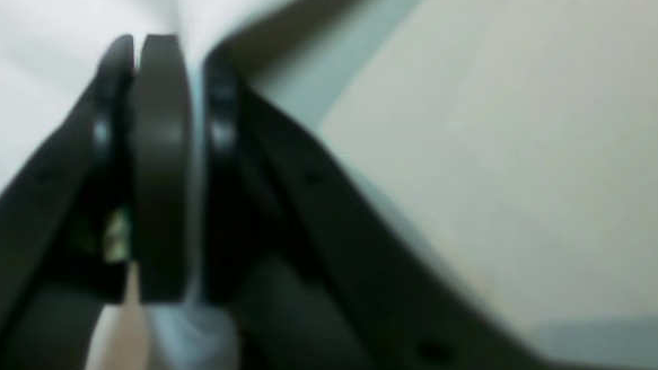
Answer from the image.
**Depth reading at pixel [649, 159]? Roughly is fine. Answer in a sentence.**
I'd estimate 111 millimeters.

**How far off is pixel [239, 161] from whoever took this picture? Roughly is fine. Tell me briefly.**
Maybe 94 millimeters.

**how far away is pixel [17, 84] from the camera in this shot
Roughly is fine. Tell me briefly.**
135 millimeters.

